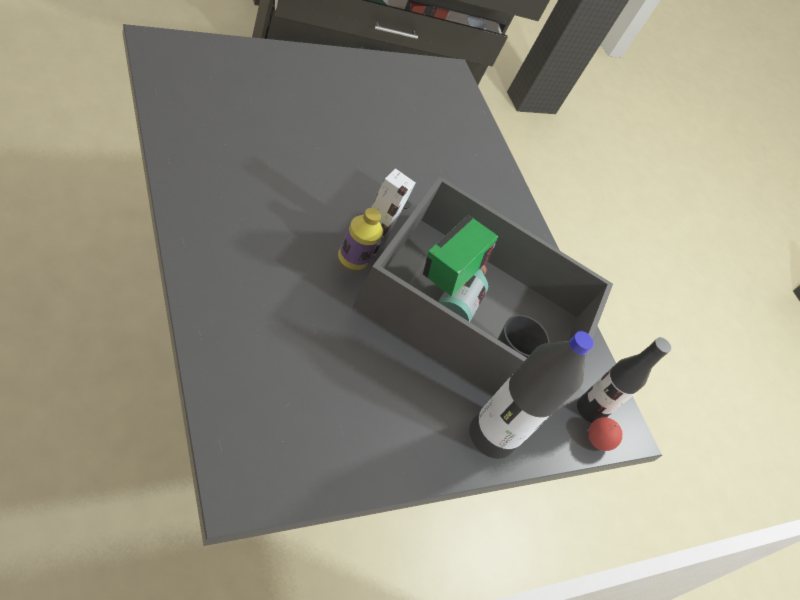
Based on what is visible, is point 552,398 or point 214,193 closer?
point 552,398

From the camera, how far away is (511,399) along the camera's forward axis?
3.862 ft

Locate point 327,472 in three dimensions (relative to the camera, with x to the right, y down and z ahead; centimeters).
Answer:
(-11.2, 26.8, 116.8)

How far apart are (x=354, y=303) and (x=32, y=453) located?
0.917 meters

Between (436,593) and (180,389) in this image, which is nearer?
(180,389)

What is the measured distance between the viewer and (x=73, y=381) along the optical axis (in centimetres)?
186.8

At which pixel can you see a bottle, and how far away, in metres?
[621, 382], 1.306 metres

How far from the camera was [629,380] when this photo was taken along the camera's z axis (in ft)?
4.254

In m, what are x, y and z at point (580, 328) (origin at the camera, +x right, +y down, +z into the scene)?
(0.350, 0.055, 1.460)

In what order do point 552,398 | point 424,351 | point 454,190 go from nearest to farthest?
point 552,398 < point 424,351 < point 454,190

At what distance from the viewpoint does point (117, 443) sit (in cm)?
181.5

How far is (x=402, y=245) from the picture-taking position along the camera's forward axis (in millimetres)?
1492

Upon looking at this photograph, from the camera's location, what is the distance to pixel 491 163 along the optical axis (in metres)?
1.761

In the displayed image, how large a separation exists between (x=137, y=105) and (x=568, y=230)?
5.929 feet

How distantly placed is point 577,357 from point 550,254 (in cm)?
42.9

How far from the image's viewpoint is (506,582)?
1944 millimetres

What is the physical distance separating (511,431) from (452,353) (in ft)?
0.634

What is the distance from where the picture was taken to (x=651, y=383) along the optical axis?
254.0cm
